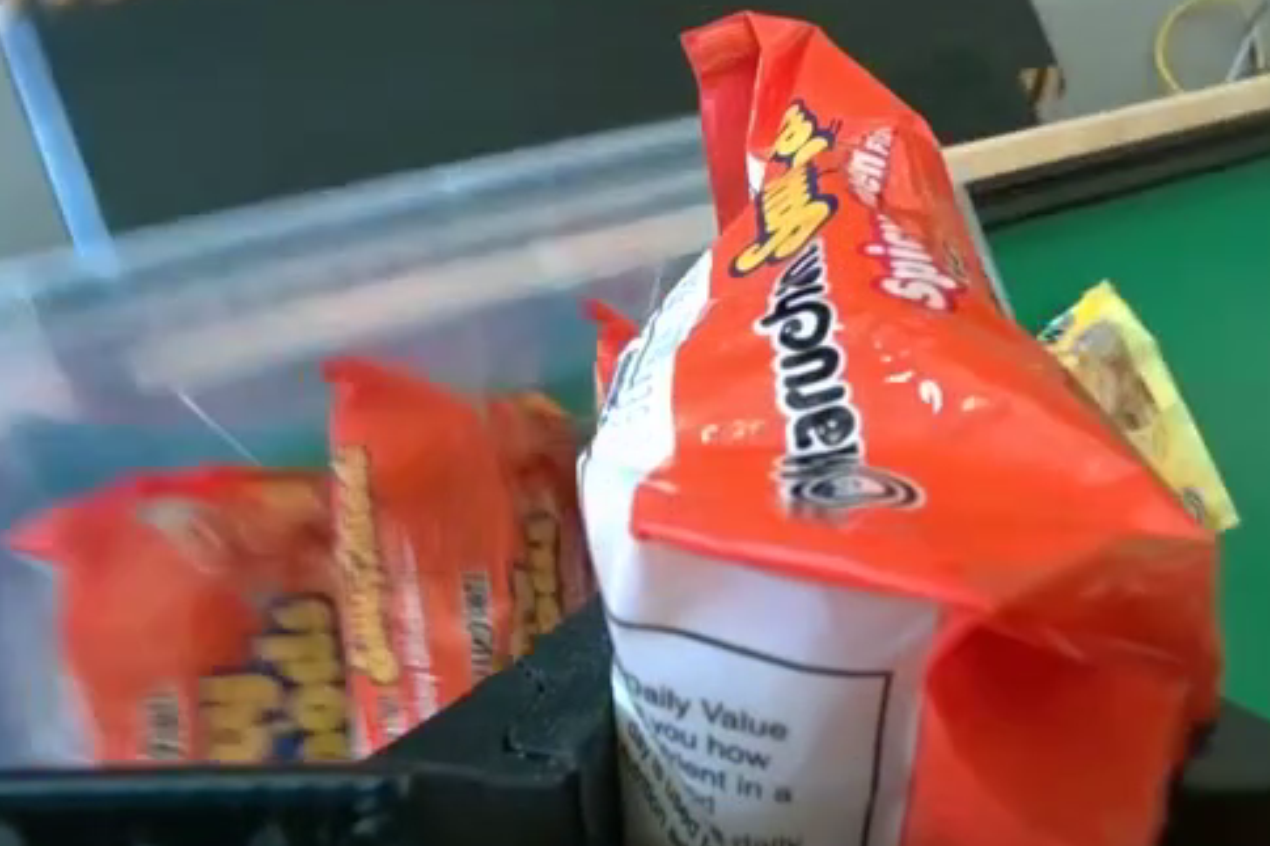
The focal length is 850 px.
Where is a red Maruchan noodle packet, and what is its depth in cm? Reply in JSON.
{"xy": [907, 564], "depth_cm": 5.6}
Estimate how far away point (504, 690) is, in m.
0.069
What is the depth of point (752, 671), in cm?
6.0
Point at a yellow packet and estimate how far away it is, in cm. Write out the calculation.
Location: (1098, 339)
Edges: (1074, 309), (1230, 497)
Apparent span = √((1230 - 1074)² + (497 - 309)²) = 244 px
Real span ≈ 11.1 cm
Distance = focal length · real span / apparent span = 850 · 11.1 / 244 = 38.7 cm
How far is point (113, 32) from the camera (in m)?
1.058
